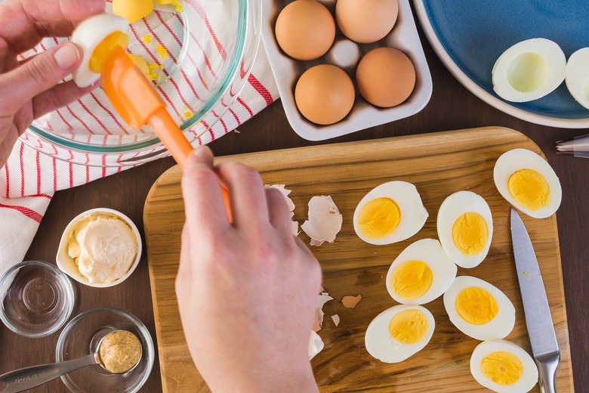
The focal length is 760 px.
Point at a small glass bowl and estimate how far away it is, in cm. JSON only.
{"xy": [88, 342], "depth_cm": 57.6}
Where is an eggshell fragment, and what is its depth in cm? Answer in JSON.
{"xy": [288, 204], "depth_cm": 57.0}
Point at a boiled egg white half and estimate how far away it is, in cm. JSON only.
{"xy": [465, 228], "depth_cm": 57.4}
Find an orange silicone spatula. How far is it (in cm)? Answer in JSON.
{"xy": [144, 107], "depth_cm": 44.3}
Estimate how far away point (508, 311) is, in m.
0.58
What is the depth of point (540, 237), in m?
0.59
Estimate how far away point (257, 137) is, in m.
0.58
